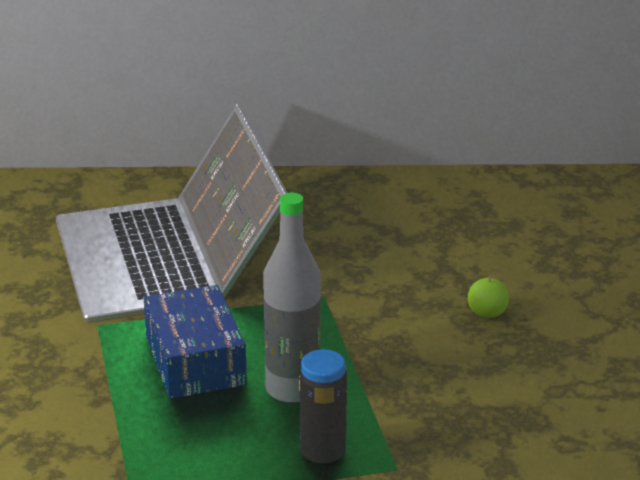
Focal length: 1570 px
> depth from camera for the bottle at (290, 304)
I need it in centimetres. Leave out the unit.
207
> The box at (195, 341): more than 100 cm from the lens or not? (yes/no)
yes
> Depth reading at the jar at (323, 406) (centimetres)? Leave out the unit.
199
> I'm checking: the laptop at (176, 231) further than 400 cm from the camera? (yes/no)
no
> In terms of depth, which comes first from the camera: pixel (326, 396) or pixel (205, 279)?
pixel (326, 396)
